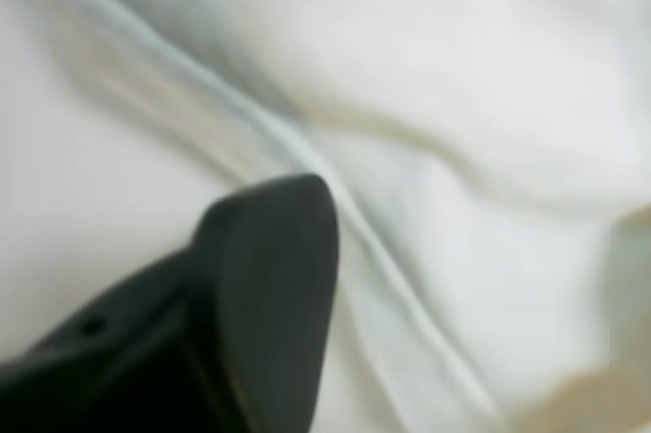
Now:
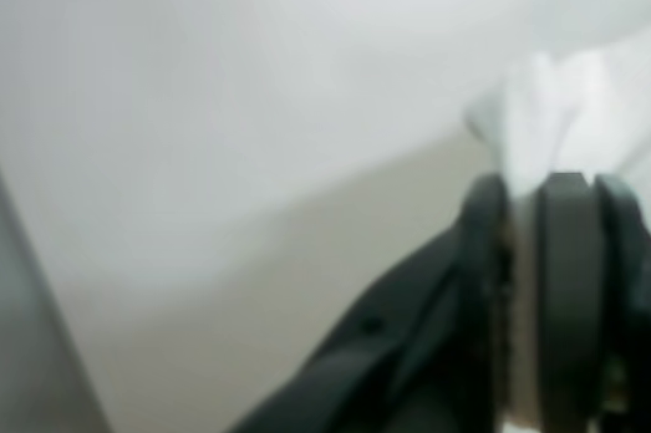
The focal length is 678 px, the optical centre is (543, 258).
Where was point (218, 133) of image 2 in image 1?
out of view
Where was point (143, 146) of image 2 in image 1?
out of view
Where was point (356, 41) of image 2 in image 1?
out of view
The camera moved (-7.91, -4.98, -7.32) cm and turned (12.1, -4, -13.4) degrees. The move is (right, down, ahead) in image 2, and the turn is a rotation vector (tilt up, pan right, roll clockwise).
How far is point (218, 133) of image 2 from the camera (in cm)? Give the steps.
Match in image 1: out of view, so can't triangulate
Depth by eye ≈ 27.3 cm
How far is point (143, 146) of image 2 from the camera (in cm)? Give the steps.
Match in image 1: out of view, so can't triangulate
Depth by eye ≈ 29.0 cm
